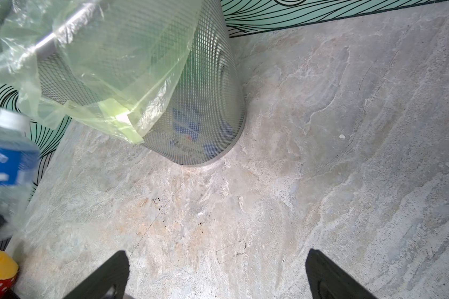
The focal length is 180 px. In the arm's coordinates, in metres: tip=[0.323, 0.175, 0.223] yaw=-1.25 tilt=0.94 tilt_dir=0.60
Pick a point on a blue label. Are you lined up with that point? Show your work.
Blue label: at (14, 166)
Where the gripper would land if it went straight down: (264, 250)
Gap right in the picture: about -0.258 m
Gap up in the picture: about 0.089 m
Picture right, in the arm's axes = (cos(yaw), sin(yaw)) = (cos(-1.25), sin(-1.25)) = (0.315, -0.949)
Picture up, in the arm's axes = (-sin(yaw), cos(yaw)) = (0.949, 0.315)
Move = gap right * picture right + gap up * picture up = -0.258 * (0.315, -0.949) + 0.089 * (0.949, 0.315) = (0.003, 0.273) m
Target = tip + move = (0.323, 0.175) + (0.003, 0.273) = (0.326, 0.448) m
Distance to move = sqrt(0.003^2 + 0.273^2) = 0.273 m
Lined up (within 0.02 m)? 0.273 >= 0.02, so no
